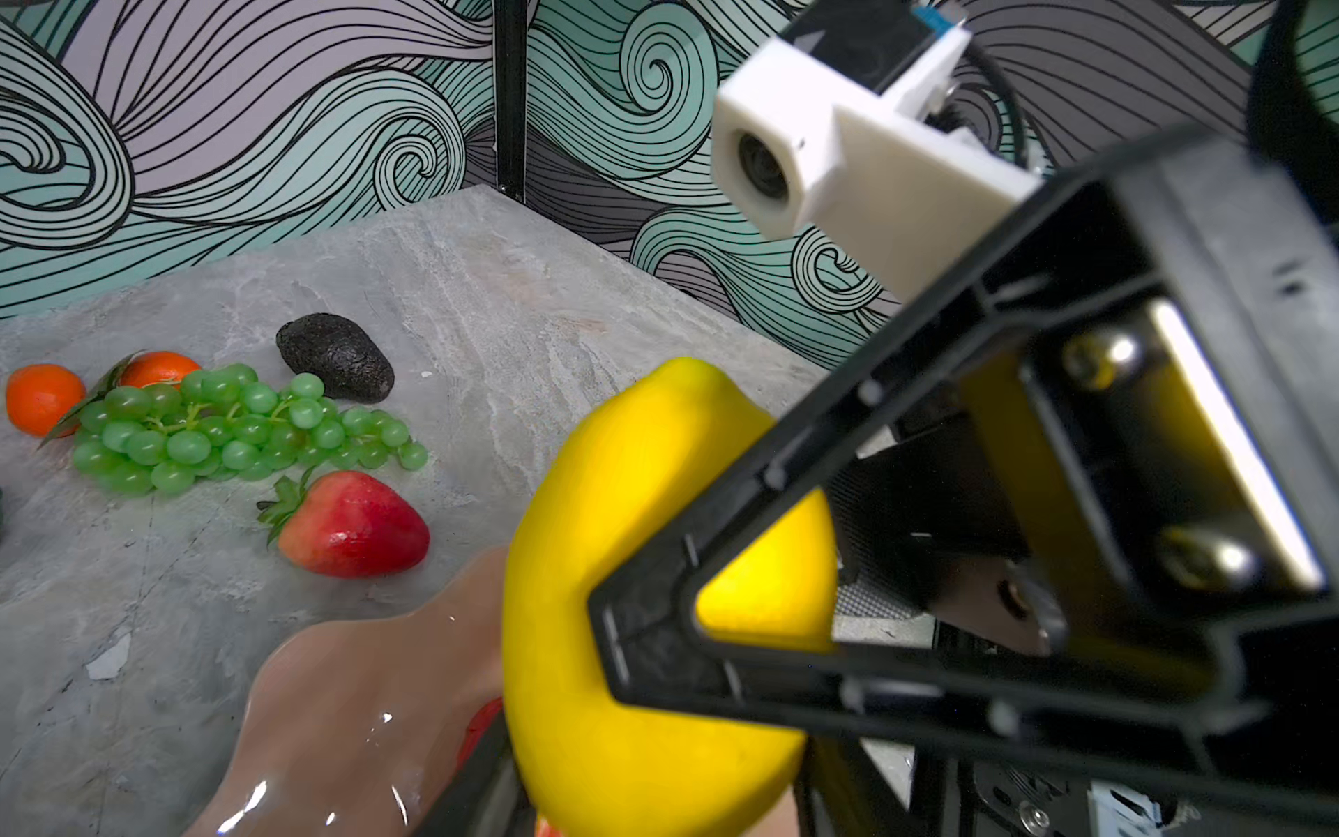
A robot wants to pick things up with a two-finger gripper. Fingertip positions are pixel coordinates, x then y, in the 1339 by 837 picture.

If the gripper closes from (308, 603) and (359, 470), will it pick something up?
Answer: Yes

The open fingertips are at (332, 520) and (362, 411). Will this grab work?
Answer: No

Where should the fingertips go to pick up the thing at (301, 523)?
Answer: [[313, 603], [397, 483]]

